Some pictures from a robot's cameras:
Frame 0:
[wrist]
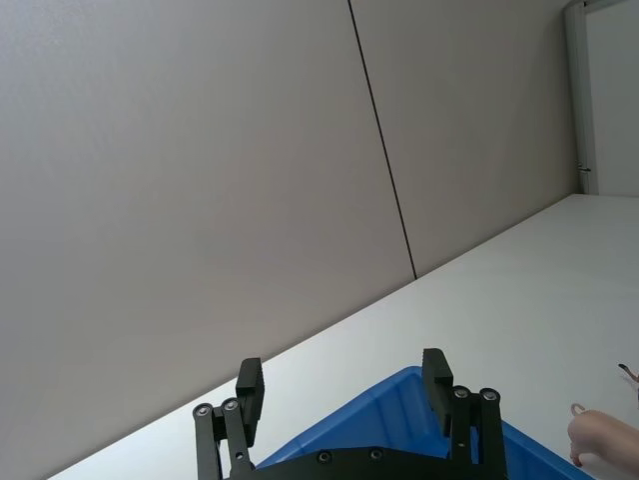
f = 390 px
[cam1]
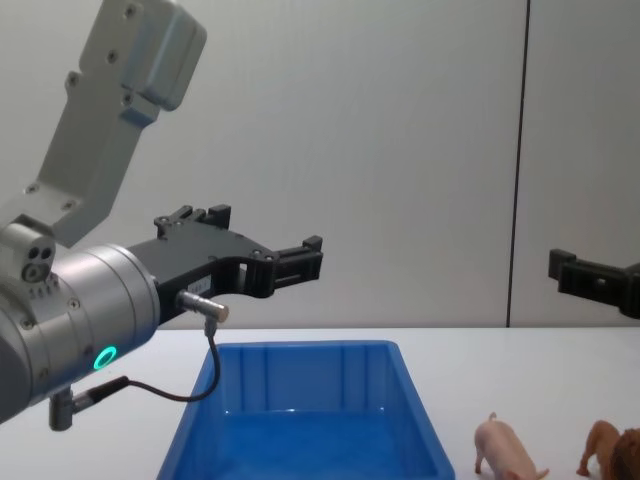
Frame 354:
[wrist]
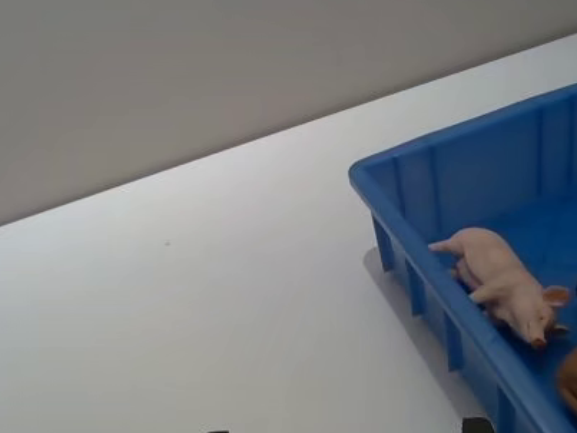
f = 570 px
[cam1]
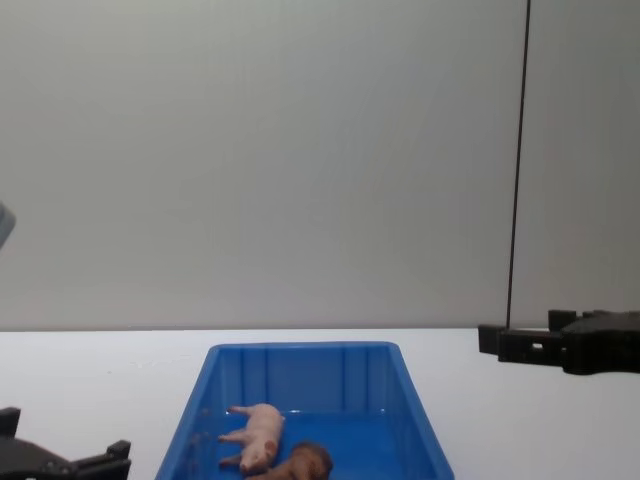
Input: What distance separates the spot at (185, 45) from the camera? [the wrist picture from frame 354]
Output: 20.0 in from the camera.
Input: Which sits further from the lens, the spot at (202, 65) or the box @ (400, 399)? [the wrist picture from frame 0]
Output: It would be the spot at (202, 65).
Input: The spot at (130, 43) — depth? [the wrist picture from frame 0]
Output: 16.7 in.
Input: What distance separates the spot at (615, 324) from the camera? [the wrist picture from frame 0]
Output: The camera is 16.6 in from the spot at (615, 324).
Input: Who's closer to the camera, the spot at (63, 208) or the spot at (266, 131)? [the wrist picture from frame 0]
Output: The spot at (63, 208) sits closer.
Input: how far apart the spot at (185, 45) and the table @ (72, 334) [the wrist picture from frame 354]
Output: Estimated: 10.7 in.
